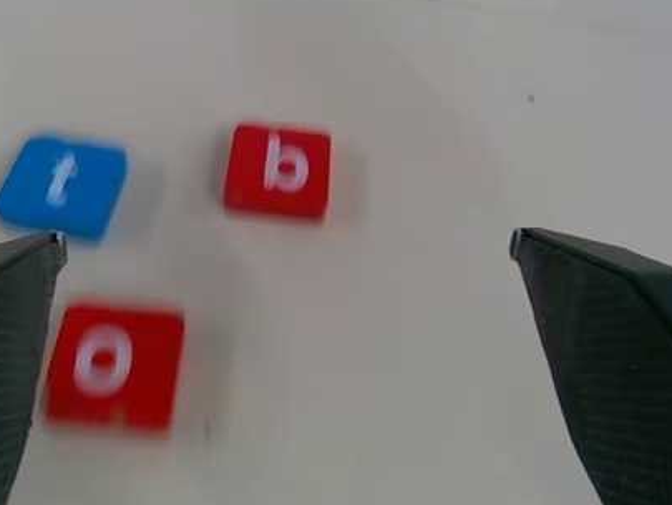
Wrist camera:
Prompt: Please compare pixel (636, 387) and pixel (183, 236) and say which is nearer to the camera.
Response: pixel (636, 387)

Prompt: Pixel (148, 166) is how far from the camera, in cm? Round it.
Response: Estimated at 20 cm.

Prompt: hey which is further back, pixel (284, 156) or pixel (110, 429)
Response: Pixel (284, 156) is the farther one.

Prompt: Estimate the true distance between pixel (636, 387) and pixel (148, 166). (in cm) Round it.
Response: Just about 15 cm.

Prompt: what is distance of pixel (347, 211) to the camera
(in cm) Round it.
Response: About 20 cm.

Prompt: Is pixel (226, 128) more than 50 cm from where the picture was taken?
Response: no

